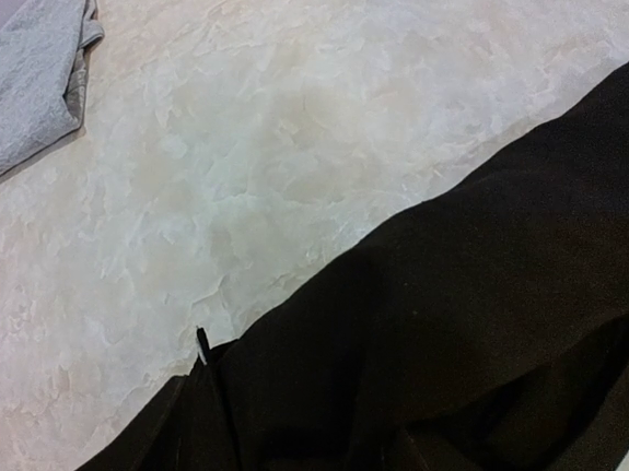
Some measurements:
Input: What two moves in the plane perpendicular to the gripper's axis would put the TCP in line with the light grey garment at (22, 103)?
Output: 0.242 metres left; 0.054 metres up
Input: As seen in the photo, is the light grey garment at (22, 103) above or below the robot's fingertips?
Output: Above
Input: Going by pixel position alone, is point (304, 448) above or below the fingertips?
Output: Below
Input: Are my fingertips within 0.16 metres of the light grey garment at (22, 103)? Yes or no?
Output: No
